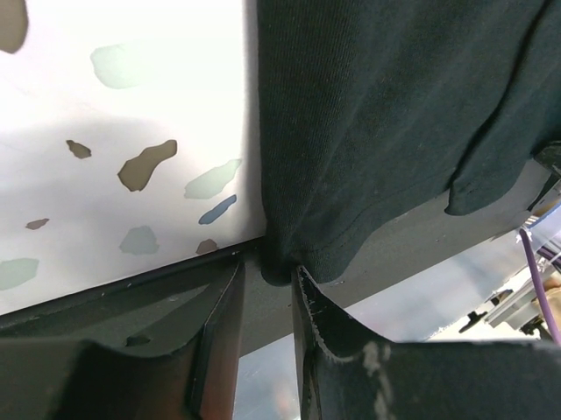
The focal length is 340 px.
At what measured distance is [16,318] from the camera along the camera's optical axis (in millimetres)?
109

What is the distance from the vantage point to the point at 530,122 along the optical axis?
19.7cm

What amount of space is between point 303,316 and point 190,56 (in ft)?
0.23

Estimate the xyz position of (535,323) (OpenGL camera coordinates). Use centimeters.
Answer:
(89.8, -39.9, -121.8)

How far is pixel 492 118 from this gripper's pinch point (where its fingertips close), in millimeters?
140

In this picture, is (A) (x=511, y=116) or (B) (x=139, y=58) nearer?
(B) (x=139, y=58)

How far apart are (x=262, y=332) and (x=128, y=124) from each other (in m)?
0.16

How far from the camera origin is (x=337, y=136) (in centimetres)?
11.0

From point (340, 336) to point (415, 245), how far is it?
0.672 feet

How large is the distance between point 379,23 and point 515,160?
17.4 cm

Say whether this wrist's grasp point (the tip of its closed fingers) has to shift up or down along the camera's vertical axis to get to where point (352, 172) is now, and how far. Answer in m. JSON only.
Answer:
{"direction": "up", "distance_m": 0.041}

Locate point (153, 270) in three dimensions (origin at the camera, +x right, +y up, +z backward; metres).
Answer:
(-0.050, -0.022, -0.128)

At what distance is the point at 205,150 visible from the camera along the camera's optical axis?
0.333 feet

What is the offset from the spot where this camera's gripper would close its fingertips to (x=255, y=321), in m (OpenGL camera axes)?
(-0.010, -0.039, -0.049)

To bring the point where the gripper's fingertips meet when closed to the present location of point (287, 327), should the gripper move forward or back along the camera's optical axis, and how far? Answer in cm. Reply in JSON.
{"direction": "forward", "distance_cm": 8.1}

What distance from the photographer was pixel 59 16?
0.206 feet

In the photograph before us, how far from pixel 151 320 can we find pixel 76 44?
11.0cm

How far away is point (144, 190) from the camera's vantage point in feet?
0.33

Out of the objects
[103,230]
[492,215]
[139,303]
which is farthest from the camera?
[492,215]

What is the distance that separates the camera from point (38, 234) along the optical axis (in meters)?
0.09

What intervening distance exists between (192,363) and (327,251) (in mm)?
108

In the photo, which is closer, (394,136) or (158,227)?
(158,227)

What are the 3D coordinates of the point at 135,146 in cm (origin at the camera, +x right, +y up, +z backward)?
(-3.9, 1.7, -8.9)

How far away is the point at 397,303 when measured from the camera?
0.33 m

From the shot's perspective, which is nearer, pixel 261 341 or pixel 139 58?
pixel 139 58

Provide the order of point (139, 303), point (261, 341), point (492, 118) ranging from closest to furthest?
point (139, 303) < point (492, 118) < point (261, 341)

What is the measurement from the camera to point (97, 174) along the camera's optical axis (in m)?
0.09
